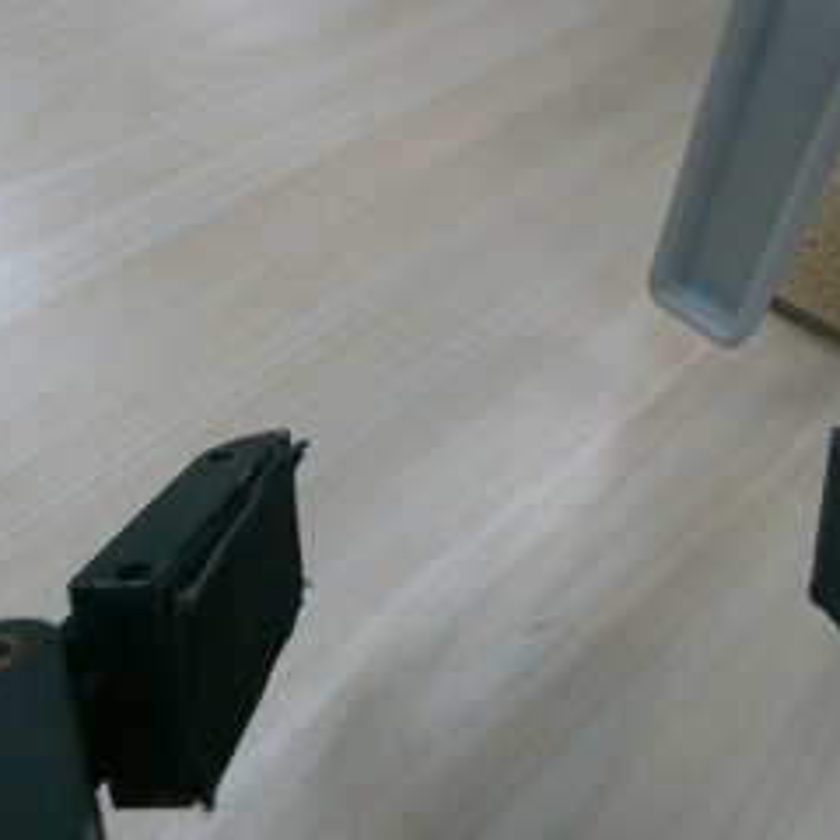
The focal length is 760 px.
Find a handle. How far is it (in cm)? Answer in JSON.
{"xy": [803, 50], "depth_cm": 10.6}
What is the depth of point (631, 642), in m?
0.132
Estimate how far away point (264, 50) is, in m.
0.238
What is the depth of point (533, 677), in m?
0.128
